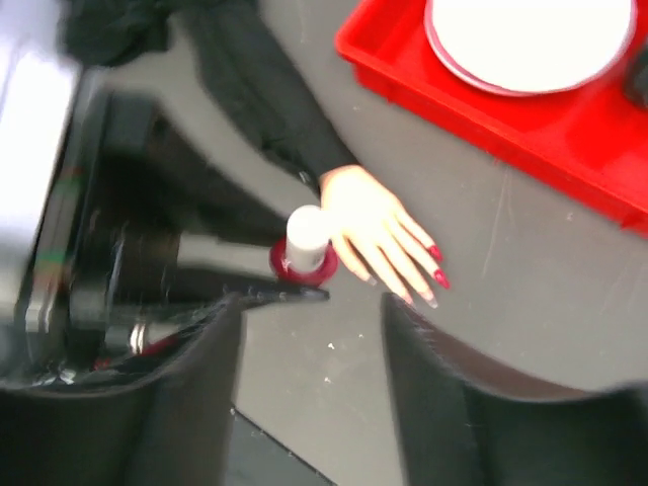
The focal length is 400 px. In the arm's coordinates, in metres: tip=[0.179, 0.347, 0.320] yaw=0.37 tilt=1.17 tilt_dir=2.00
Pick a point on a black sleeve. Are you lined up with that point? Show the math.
Black sleeve: at (254, 101)
Spot straight below the gripper: (355, 343)
Offset right in the picture: about -0.114 m
Offset up in the picture: about 0.287 m
Picture right, in the arm's axes = (cos(yaw), sin(yaw)) = (cos(0.37), sin(0.37)) = (0.932, 0.362)
Picture up, in the arm's axes = (-sin(yaw), cos(yaw)) = (-0.362, 0.932)
Move = offset right * picture right + offset up * picture up = -0.114 * (0.932, 0.362) + 0.287 * (-0.362, 0.932) = (-0.210, 0.226) m
Target = tip + move = (0.179, 0.347) + (-0.210, 0.226) = (-0.031, 0.573) m
Distance to move = sqrt((-0.210)^2 + 0.226^2) = 0.309 m
Lined up (within 0.02 m)? 0.309 >= 0.02, so no
